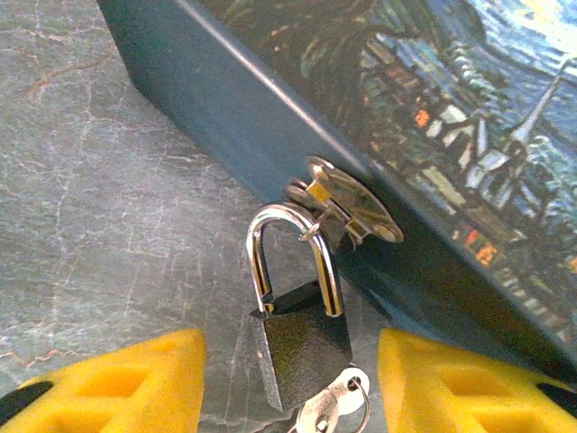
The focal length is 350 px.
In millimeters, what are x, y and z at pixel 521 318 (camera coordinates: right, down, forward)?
(39, 18, 60)

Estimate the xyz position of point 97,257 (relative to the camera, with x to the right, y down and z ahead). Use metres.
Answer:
(-0.062, 0.014, 0.112)

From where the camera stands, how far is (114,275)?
0.366ft

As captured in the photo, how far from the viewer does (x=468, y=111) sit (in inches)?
2.39

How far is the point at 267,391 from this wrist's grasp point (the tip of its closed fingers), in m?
0.02

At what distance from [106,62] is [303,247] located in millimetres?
95

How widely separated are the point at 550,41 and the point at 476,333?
0.06 m

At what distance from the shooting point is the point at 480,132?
0.06 metres

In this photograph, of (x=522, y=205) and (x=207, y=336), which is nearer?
(x=522, y=205)

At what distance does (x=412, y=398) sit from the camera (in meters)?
0.07

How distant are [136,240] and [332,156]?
8.2 cm

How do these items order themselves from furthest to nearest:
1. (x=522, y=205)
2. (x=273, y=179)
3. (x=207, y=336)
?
(x=207, y=336), (x=273, y=179), (x=522, y=205)

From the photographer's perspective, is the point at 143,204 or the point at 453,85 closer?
the point at 453,85

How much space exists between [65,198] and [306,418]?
10.7 centimetres

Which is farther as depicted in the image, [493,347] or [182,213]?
[182,213]

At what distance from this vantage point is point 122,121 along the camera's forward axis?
0.12m

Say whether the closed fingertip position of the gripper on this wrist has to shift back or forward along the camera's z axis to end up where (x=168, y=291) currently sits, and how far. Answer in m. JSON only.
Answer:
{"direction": "forward", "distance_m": 0.021}

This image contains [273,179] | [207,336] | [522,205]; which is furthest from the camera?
[207,336]

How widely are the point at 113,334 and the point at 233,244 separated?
47mm

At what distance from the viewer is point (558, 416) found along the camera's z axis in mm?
56

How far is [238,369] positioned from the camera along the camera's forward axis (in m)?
0.12

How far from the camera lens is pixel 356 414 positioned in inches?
4.73

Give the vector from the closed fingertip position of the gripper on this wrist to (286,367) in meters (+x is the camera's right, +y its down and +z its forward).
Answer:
(-0.002, 0.006, 0.002)

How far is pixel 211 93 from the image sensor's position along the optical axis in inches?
2.99

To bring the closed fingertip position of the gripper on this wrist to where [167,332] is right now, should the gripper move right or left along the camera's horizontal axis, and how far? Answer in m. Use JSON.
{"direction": "left", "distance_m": 0.040}

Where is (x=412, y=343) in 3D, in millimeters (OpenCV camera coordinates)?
(28, 30, 81)

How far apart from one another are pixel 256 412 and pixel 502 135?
0.11 meters
